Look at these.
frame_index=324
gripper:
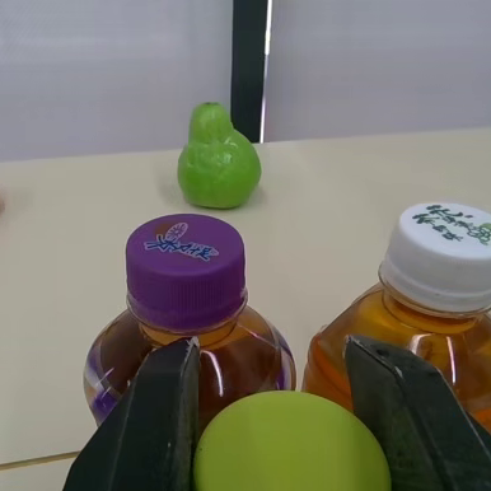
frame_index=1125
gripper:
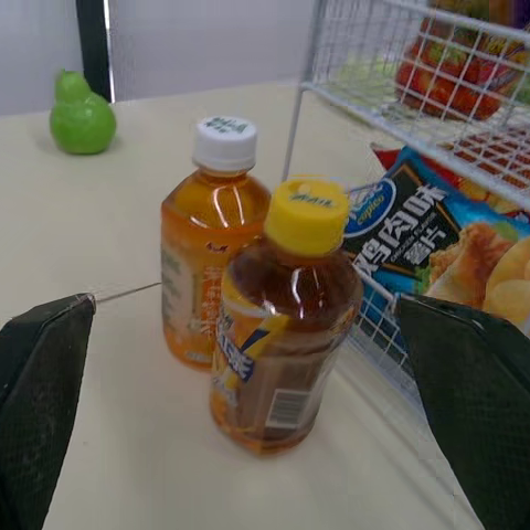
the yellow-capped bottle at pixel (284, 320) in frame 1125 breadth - 0.06m.
